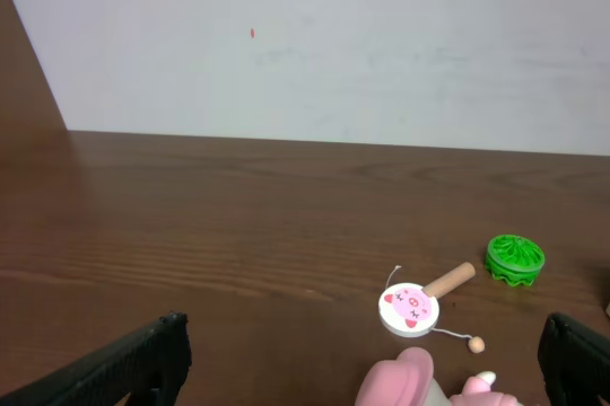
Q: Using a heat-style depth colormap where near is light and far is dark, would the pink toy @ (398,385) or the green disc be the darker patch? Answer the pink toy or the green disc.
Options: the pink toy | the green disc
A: the green disc
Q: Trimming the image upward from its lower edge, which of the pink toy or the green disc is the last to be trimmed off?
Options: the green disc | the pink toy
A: the green disc
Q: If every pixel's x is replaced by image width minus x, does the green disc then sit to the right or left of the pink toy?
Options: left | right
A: left
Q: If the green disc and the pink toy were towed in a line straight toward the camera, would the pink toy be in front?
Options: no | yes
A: yes
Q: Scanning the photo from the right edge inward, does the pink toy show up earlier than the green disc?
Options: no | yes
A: no
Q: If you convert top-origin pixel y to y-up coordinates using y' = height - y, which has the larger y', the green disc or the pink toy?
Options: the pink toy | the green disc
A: the green disc
